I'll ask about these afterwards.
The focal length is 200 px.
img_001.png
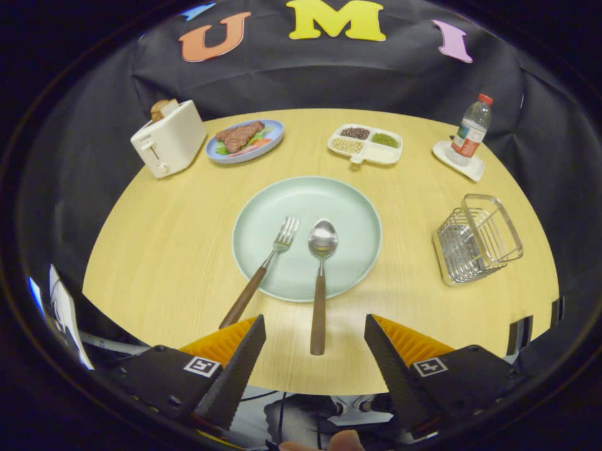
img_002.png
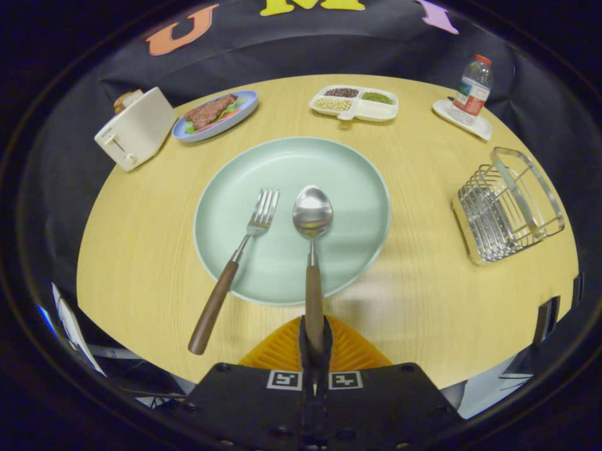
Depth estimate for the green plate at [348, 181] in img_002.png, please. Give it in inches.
8.5 in

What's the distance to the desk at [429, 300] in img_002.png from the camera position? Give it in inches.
5.8 in

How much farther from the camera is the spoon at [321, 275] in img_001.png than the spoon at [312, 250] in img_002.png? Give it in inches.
2.4 in

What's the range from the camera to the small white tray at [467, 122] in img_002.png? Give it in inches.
9.7 in

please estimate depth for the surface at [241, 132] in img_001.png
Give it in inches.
17.5 in

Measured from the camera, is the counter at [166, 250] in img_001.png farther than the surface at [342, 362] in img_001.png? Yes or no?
Yes

